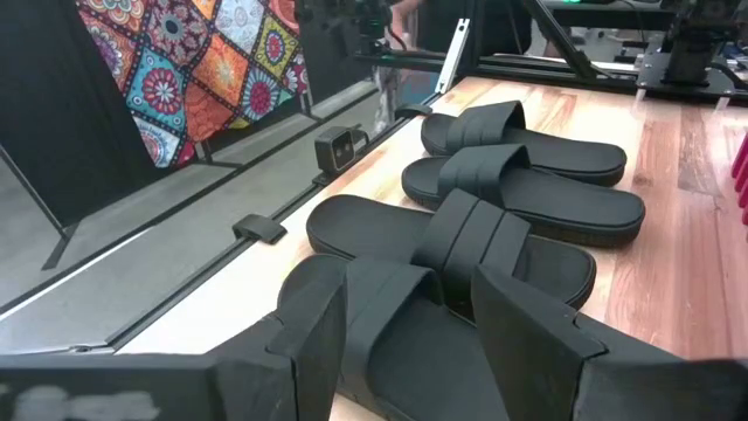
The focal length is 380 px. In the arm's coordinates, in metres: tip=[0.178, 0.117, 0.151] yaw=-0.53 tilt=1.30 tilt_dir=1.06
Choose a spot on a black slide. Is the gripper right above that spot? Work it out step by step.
Black slide: at (577, 212)
Where the gripper would land: below the image
Offset right in the image ≈ 0.172 m
Offset up in the image ≈ 0.213 m
Image right, in the arm's axes = (cos(yaw), sin(yaw)) = (cos(-0.53), sin(-0.53)) = (0.863, -0.506)
Image up, in the arm's axes = (-sin(yaw), cos(yaw)) = (0.506, 0.863)
Move = offset right × image right + offset up × image up = 0.172 × (0.863, -0.506) + 0.213 × (0.506, 0.863) = (0.256, 0.097) m
New position = tip + move = (0.178, 0.117) + (0.256, 0.097) = (0.434, 0.214) m
Length of the move = √(0.256² + 0.097²) = 0.274 m
Lined up (within 0.02 m)? 0.274 ≥ 0.02, so no
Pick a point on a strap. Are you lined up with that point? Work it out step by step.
Strap: at (476, 129)
Where the gripper would land: below the image
Offset right in the image ≈ 0.102 m
Offset up in the image ≈ 0.353 m
Image right, in the arm's axes = (cos(yaw), sin(yaw)) = (cos(-0.53), sin(-0.53)) = (0.863, -0.506)
Image up, in the arm's axes = (-sin(yaw), cos(yaw)) = (0.506, 0.863)
Move = offset right × image right + offset up × image up = 0.102 × (0.863, -0.506) + 0.353 × (0.506, 0.863) = (0.267, 0.253) m
New position = tip + move = (0.178, 0.117) + (0.267, 0.253) = (0.445, 0.370) m
Length of the move = √(0.267² + 0.253²) = 0.368 m
Lined up (within 0.02 m)? 0.368 ≥ 0.02, so no
